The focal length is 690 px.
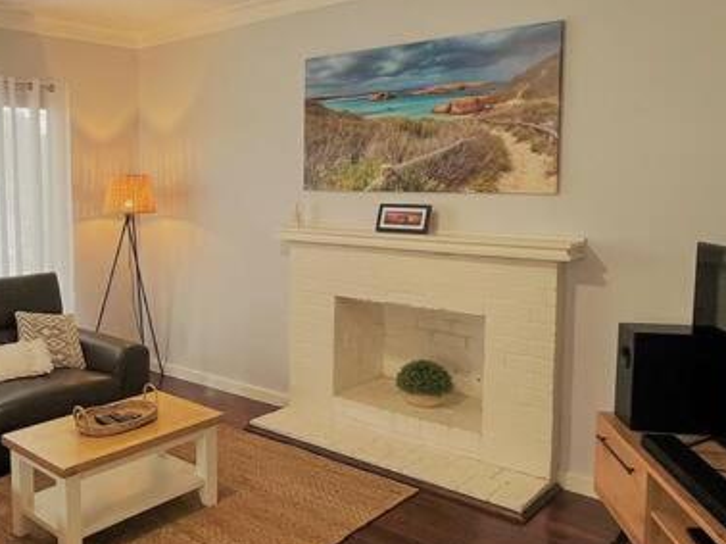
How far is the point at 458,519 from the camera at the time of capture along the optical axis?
10.7 feet

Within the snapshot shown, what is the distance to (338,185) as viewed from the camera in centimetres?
420

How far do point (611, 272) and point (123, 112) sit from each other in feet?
11.4

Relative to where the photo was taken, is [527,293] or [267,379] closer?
[527,293]

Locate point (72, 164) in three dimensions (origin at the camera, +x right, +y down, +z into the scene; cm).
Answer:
(-211, -78, 462)

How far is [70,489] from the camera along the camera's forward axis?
8.08ft

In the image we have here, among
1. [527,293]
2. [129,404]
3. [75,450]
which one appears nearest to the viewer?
[75,450]

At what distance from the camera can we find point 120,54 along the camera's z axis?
4.87m

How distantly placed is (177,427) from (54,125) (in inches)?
103

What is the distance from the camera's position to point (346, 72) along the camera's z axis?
4.06m

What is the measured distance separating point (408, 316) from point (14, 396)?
7.67ft

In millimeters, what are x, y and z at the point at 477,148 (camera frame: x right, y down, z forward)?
(522, -639, 3766)

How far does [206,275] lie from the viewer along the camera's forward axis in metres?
4.89

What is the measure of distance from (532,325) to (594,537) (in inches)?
36.7

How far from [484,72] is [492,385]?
1.57m

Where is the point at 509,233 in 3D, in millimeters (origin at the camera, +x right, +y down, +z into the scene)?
(671, -205, 3765)

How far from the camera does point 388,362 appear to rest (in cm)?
458

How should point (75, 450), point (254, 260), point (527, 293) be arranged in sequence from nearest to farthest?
point (75, 450)
point (527, 293)
point (254, 260)

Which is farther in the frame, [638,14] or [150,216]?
[150,216]

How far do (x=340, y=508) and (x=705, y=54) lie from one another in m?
2.46

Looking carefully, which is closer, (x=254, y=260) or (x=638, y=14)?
(x=638, y=14)

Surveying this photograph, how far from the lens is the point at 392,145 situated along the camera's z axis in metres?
4.00

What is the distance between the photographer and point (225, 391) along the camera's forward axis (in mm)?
4862
